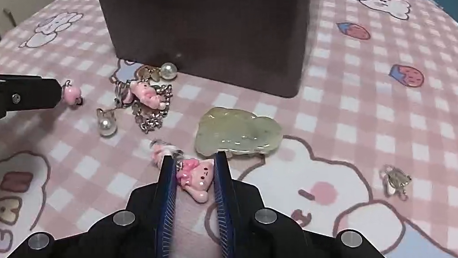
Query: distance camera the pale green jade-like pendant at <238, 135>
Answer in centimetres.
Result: That's 13.5 centimetres.
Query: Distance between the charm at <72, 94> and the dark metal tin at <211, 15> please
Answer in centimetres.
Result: They're about 10.3 centimetres apart.
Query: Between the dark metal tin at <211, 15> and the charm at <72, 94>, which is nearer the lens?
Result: The dark metal tin, by the look of it.
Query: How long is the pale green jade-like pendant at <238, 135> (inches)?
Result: About 1.7 inches.
